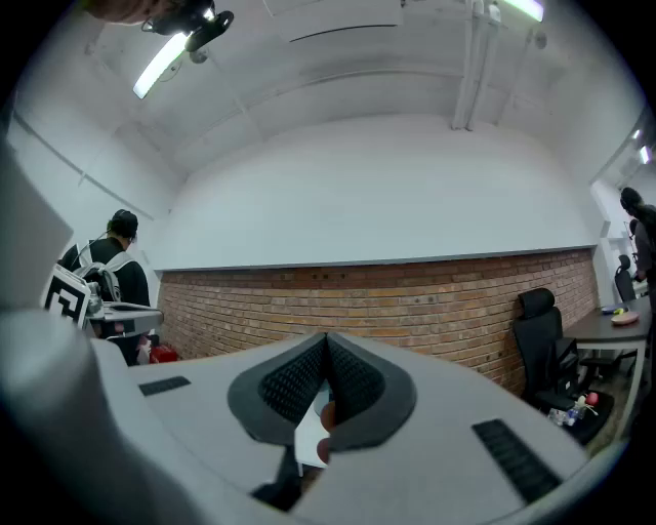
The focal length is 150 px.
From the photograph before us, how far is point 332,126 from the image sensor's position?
52.93 inches

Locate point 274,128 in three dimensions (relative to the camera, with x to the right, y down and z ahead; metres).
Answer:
(-0.649, -1.576, 1.506)

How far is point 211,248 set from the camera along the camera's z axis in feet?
3.890

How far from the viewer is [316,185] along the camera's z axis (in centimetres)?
109.3

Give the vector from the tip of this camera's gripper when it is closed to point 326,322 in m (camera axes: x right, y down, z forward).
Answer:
(-0.001, 0.340, 0.809)

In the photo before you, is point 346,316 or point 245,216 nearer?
point 346,316

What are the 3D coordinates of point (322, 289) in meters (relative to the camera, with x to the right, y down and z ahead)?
(-0.035, 0.201, 0.992)

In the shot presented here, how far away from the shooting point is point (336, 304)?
93.8 centimetres

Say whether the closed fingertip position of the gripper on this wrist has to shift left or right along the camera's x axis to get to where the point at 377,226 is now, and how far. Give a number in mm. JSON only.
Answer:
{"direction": "right", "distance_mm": 299}

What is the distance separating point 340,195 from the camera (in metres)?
1.007

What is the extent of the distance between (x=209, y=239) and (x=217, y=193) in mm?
600

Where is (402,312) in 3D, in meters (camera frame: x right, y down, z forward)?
(0.432, 0.311, 0.825)

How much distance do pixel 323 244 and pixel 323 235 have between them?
61 mm

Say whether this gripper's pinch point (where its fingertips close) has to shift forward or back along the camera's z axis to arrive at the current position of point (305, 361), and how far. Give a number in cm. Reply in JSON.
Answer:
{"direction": "back", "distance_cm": 2.2}

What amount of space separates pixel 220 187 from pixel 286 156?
0.839m

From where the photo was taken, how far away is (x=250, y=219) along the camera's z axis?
1152 millimetres

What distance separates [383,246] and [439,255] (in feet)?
1.029

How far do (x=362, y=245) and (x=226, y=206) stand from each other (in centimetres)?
132.9

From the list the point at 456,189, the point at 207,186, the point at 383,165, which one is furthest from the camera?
the point at 207,186

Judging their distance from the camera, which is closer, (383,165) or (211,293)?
(383,165)

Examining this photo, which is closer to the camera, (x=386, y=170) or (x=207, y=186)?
(x=386, y=170)

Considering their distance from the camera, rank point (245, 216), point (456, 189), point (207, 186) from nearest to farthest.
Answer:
point (456, 189), point (245, 216), point (207, 186)

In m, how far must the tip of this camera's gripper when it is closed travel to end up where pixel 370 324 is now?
0.852

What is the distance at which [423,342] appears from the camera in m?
0.738

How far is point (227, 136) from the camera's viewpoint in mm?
1528

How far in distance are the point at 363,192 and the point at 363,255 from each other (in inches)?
17.50

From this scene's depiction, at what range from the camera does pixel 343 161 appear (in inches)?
43.86
